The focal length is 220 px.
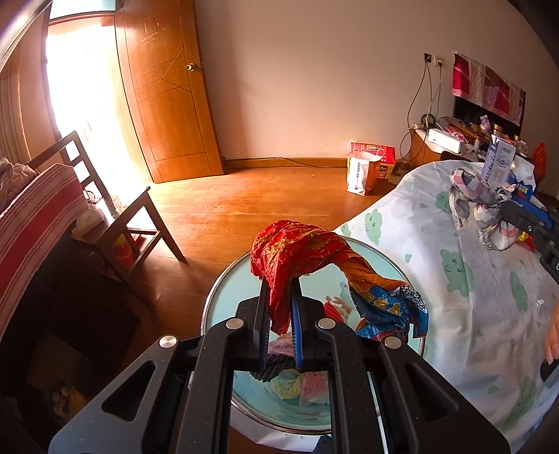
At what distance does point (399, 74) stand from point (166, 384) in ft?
6.012

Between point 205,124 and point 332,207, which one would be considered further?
point 205,124

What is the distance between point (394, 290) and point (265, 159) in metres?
1.771

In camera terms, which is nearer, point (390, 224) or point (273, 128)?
point (390, 224)

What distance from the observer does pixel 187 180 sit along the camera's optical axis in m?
1.807

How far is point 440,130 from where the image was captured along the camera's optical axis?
102.9cm

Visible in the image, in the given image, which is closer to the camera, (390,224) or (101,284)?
(390,224)

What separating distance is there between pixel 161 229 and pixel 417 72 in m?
1.992

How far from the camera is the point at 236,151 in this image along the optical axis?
5.697 feet

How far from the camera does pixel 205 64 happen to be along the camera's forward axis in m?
1.222

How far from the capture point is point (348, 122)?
4.798 ft

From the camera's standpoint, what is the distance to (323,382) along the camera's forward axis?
25.1cm

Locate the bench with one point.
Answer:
(488, 314)

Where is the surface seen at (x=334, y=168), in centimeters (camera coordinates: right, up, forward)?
(44.9, 50.7, 168.4)

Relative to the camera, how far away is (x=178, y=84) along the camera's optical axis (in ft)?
4.067

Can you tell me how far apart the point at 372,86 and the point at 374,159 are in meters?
0.597

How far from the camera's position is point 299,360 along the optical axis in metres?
0.068

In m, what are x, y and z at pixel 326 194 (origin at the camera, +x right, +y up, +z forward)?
(0.312, 0.237, 1.422)
